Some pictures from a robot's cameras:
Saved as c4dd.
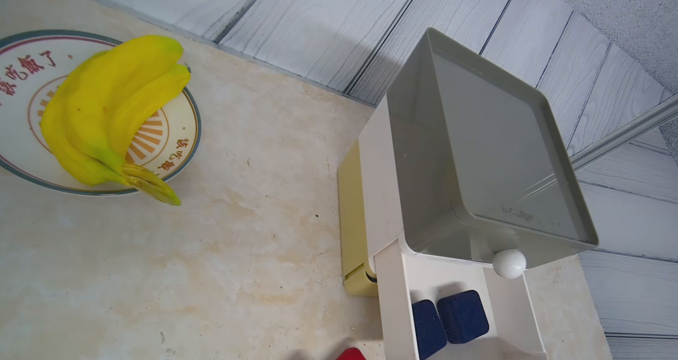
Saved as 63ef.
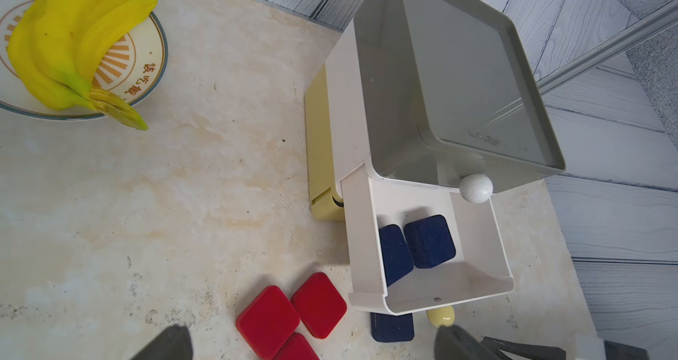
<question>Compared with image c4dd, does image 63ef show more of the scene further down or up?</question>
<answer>down</answer>
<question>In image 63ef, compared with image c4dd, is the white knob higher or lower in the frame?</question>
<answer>higher</answer>
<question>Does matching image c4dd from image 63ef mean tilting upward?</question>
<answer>yes</answer>
